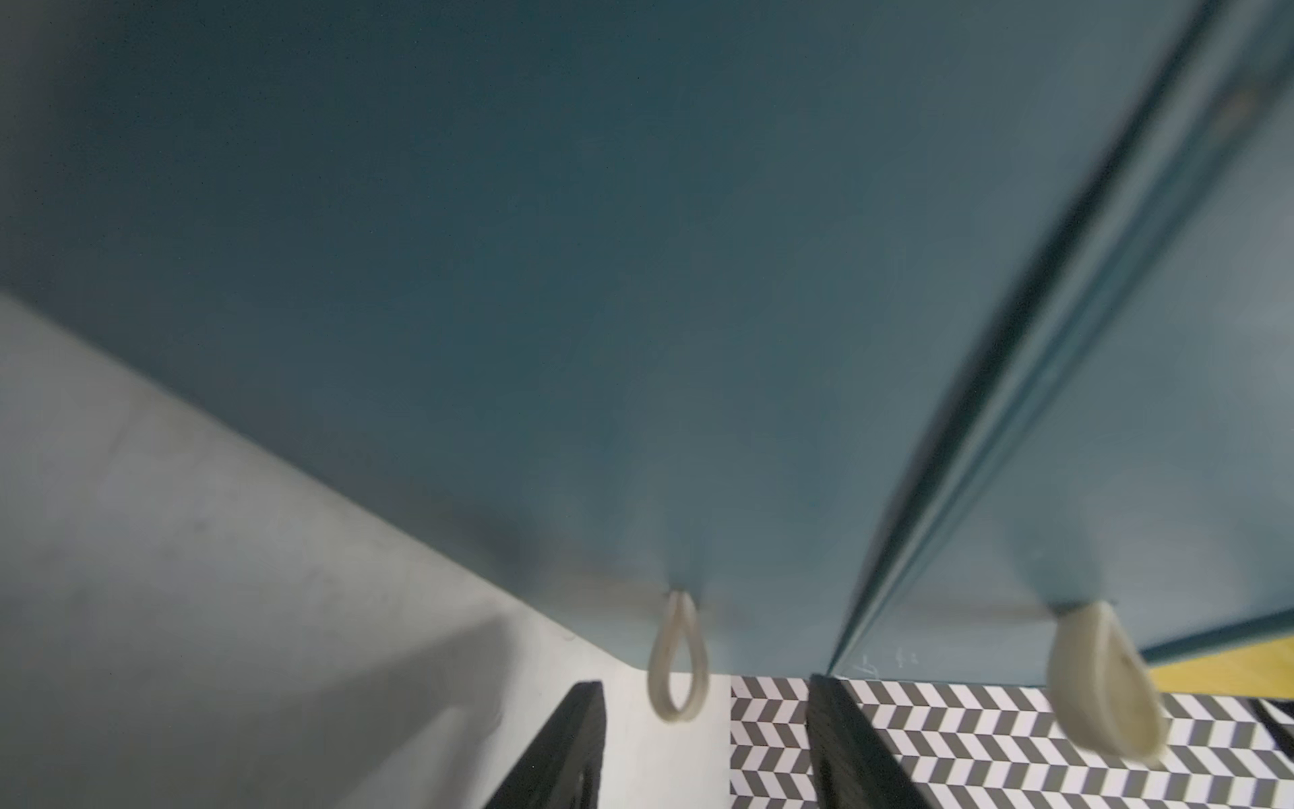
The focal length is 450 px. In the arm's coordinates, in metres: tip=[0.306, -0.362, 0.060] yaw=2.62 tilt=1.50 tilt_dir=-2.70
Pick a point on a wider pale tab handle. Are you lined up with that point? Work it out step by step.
Wider pale tab handle: at (1102, 687)
Where the gripper would land if lowered vertically: (663, 670)
Error right in the image ≈ -0.007 m (as if seen from straight overhead; perspective puts the point's pixel right of the landing spot)
Error up in the image ≈ -0.003 m
Image right, in the arm's axes = (cos(yaw), sin(yaw)) = (cos(2.62), sin(2.62)) = (-0.867, 0.498)
Image up, in the arm's axes = (-sin(yaw), cos(yaw)) = (-0.498, -0.867)
Move = error right × image right + error up × image up = -0.007 × (-0.867, 0.498) + (-0.003) × (-0.498, -0.867) = (0.008, -0.001) m
Goal = tip + move = (0.306, -0.362) + (0.008, -0.001) = (0.314, -0.363) m
Length of the move = √(0.008² + (-0.001)²) = 0.008 m
Lined up (within 0.02 m)? 0.008 < 0.02, so yes
